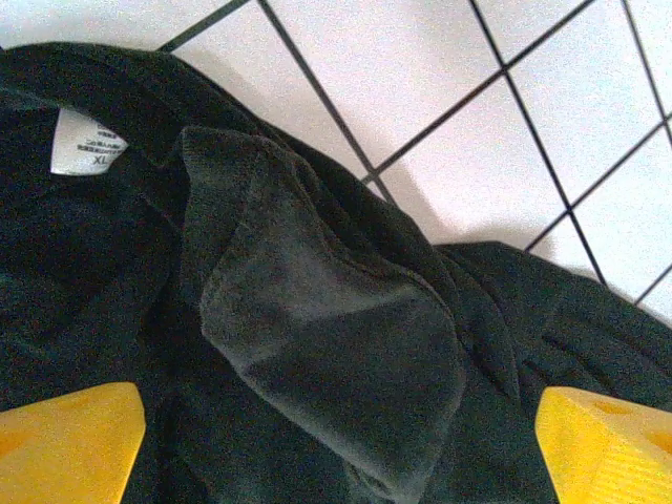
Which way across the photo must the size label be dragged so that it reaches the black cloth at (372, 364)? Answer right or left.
right
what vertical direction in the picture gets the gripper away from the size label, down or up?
down
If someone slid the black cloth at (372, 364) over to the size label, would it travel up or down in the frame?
up
